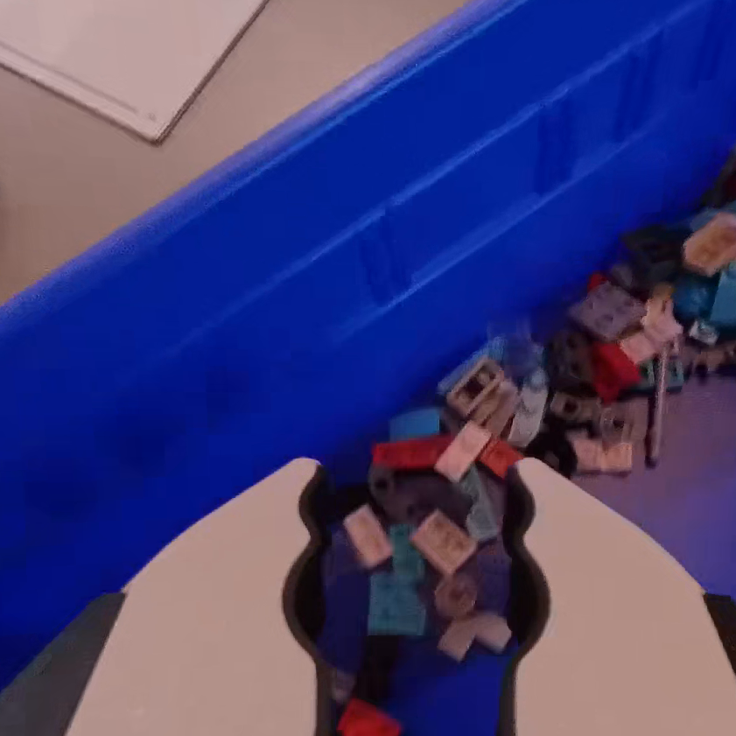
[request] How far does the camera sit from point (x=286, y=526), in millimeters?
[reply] 105 millimeters.
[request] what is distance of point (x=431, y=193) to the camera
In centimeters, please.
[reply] 15.9 centimeters.
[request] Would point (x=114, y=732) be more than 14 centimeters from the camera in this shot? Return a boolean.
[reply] False
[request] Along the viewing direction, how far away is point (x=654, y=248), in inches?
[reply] 8.6 inches.
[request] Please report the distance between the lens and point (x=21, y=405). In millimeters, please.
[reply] 137 millimeters.
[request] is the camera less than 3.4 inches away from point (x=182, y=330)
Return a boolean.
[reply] False
